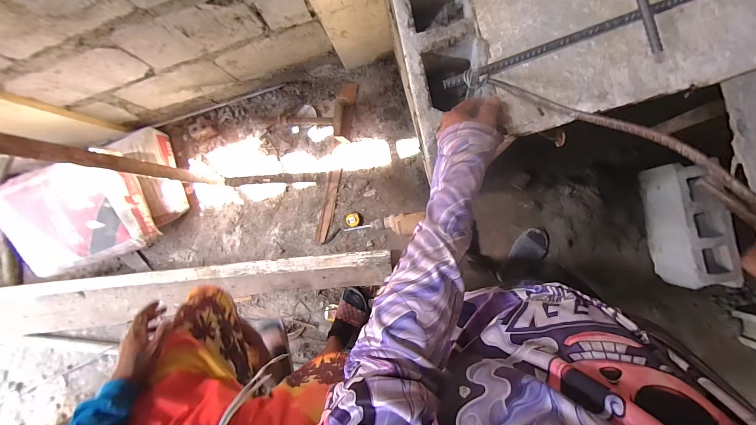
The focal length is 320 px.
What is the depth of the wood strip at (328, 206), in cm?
132.5
